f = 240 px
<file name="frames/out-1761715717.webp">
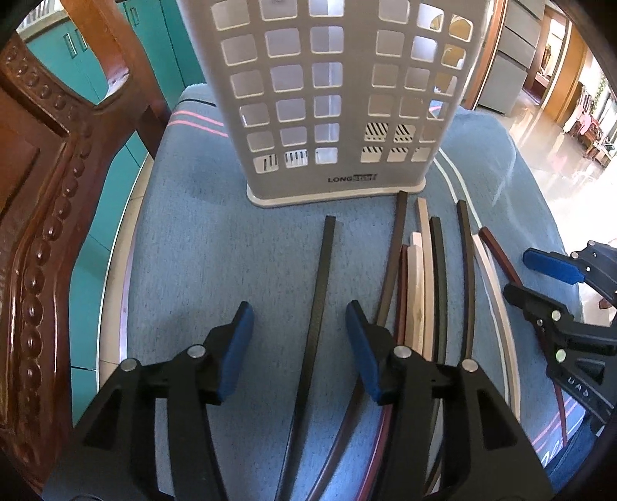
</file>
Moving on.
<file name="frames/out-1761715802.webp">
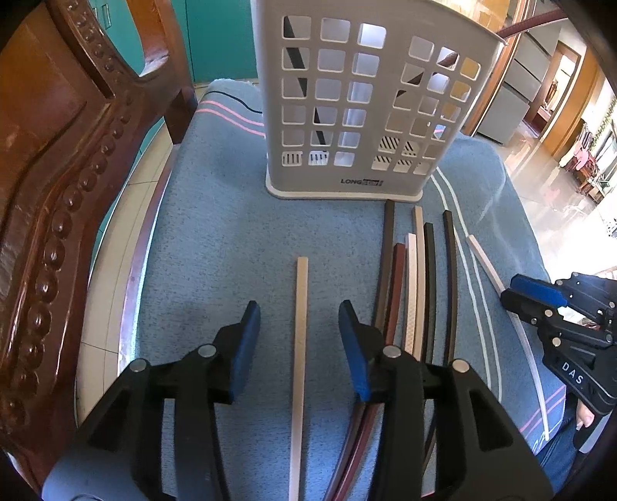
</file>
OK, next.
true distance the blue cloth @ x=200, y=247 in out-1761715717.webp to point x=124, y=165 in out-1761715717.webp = 1.054 m
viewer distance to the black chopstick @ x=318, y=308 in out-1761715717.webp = 0.120 m
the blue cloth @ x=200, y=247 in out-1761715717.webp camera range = 0.138 m
